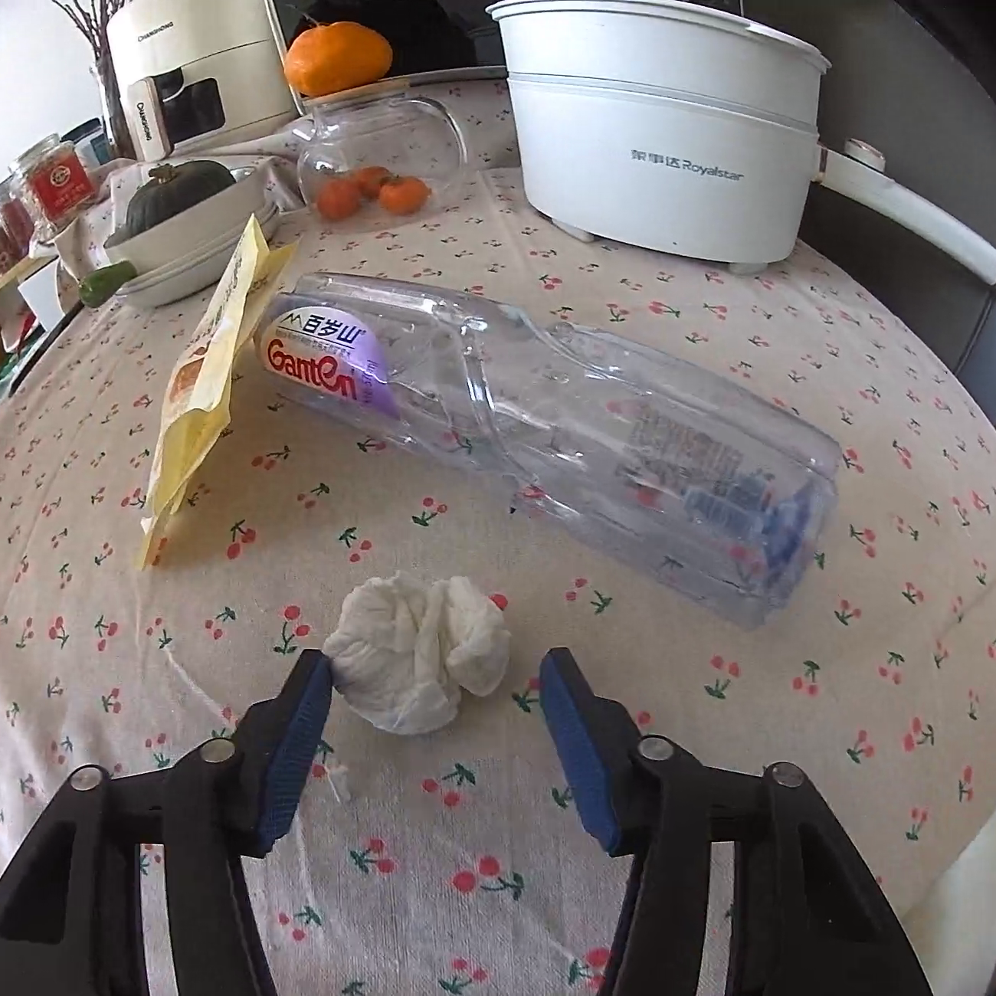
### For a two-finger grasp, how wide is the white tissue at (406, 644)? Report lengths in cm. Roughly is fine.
5 cm.

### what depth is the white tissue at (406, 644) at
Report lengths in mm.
117 mm.

